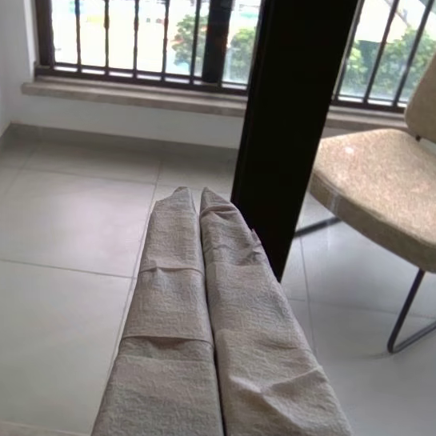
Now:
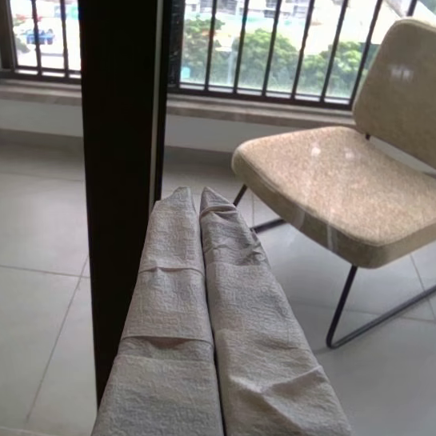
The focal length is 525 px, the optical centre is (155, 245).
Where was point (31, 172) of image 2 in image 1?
[73, 171]
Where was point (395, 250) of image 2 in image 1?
out of view
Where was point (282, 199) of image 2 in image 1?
[345, 203]
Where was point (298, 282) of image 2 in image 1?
[350, 285]
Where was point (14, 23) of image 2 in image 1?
[53, 20]
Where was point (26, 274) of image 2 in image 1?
[78, 275]
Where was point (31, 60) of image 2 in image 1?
[70, 57]
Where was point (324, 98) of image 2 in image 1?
[369, 100]
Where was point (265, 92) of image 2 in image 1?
hidden
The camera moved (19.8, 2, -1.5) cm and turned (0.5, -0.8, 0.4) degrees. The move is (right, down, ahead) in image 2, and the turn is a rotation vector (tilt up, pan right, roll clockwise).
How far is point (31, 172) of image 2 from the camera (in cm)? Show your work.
Match in image 1: (73, 171)
Lens distortion: small
With the camera's turn undone = (73, 171) rotated by (-0.5, 0.8, -0.4) degrees = (80, 176)
Parallax in x = 80 − 31 = 49 px
Pixels from centre = 80 − 155 = -75 px
Depth = (focal length × move right − pixels from centre × move ahead) / parallax = (525 × 19.8 − (-75) × (-1.5)) / 49 = (10395 − 112.5) / 49 = 10282.5 / 49 = 209.8 cm
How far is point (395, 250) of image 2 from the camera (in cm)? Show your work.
Match in image 1: out of view, so can't triangulate
Depth by eye ≈ 131.8 cm
